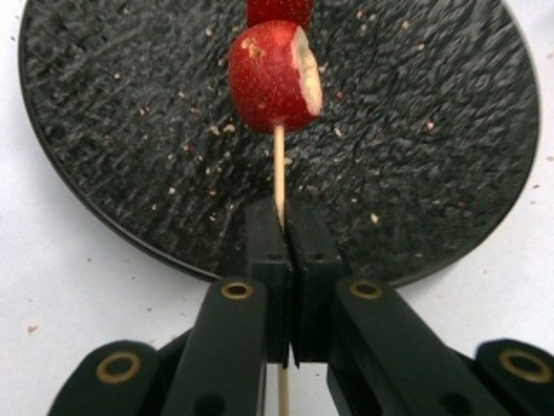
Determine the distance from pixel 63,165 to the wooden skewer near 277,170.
70 millimetres
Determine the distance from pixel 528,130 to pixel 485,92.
24 millimetres
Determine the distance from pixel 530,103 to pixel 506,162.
33 millimetres
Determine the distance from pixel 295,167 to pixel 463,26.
110 millimetres
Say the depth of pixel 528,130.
160 millimetres
